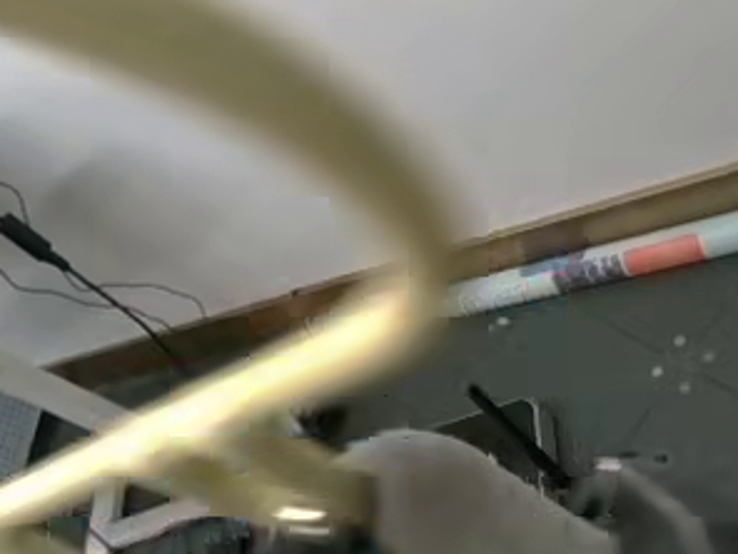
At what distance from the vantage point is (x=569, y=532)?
97 mm

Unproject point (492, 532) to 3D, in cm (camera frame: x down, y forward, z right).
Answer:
(2.5, 9.3, 1.2)

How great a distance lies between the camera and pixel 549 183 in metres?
1.17

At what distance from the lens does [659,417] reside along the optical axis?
43.30 inches

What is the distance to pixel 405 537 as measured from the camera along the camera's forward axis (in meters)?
0.09

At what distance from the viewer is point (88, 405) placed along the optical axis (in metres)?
1.21

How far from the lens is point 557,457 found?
114.8 centimetres

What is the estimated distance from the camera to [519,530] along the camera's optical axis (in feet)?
0.31

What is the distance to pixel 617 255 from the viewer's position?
3.916 ft

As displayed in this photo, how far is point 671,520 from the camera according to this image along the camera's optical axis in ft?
0.27
